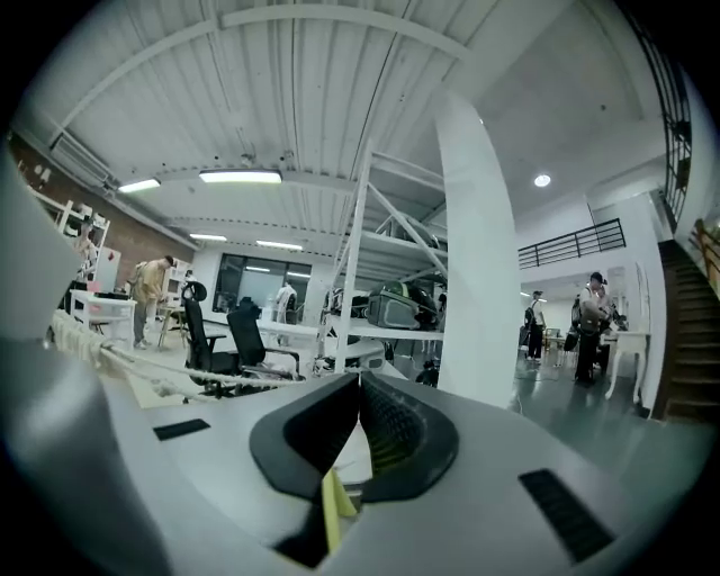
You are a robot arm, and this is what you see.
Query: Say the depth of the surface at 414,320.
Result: 825 mm
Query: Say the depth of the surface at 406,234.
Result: 875 mm
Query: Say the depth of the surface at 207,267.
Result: 4303 mm
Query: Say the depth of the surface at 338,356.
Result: 626 mm
